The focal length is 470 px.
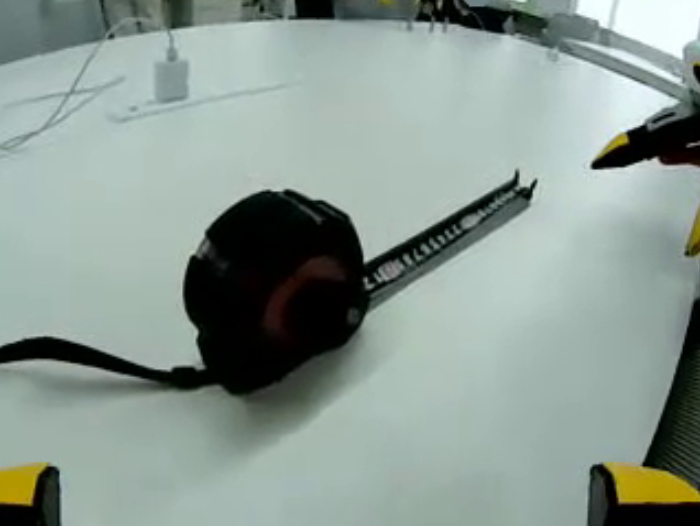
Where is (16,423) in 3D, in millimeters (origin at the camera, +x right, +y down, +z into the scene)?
(-162, 79, 175)

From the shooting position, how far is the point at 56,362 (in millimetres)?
211

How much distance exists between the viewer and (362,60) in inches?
33.81

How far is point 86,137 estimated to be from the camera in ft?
1.461

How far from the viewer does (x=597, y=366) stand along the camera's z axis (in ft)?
0.848

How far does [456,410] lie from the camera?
225 millimetres

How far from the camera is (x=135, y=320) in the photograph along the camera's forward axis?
24.6cm

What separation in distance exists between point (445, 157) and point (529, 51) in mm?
1309

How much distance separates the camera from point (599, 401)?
0.235 m

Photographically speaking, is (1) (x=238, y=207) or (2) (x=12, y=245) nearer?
(1) (x=238, y=207)

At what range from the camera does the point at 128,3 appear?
2146 millimetres

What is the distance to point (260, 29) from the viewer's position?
3.558ft

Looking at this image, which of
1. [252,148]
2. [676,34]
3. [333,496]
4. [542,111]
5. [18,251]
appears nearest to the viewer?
[333,496]

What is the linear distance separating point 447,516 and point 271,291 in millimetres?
122

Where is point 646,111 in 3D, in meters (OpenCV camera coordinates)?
(0.791, -0.402, 1.012)

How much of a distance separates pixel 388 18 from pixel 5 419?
5.445 ft

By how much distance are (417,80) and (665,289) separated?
0.577 meters

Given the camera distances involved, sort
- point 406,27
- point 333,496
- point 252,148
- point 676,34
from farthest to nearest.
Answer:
1. point 676,34
2. point 406,27
3. point 252,148
4. point 333,496

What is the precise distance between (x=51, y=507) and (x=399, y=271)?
0.807ft

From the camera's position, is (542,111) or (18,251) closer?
(18,251)

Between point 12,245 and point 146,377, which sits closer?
point 146,377

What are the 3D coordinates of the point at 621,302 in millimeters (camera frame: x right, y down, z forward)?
(209, 31, 314)

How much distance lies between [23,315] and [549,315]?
33.9 cm
